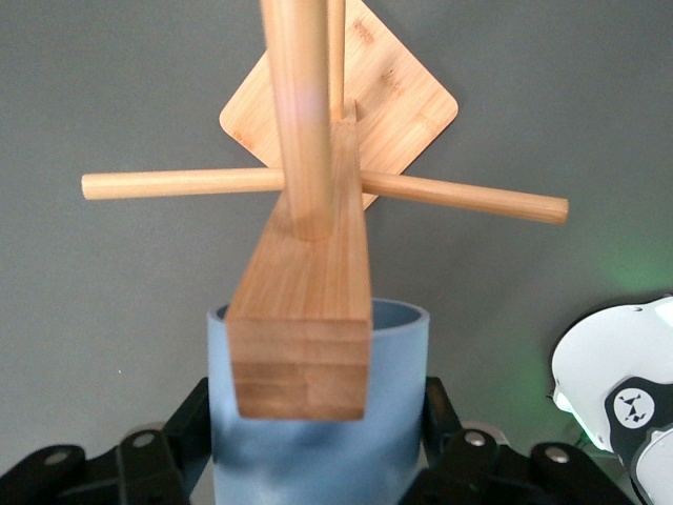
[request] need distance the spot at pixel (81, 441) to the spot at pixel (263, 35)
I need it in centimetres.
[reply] 60.9cm
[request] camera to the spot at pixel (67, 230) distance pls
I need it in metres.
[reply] 0.441m
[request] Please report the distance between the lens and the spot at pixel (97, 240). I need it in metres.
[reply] 0.446m
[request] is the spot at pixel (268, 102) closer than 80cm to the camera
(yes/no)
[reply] yes
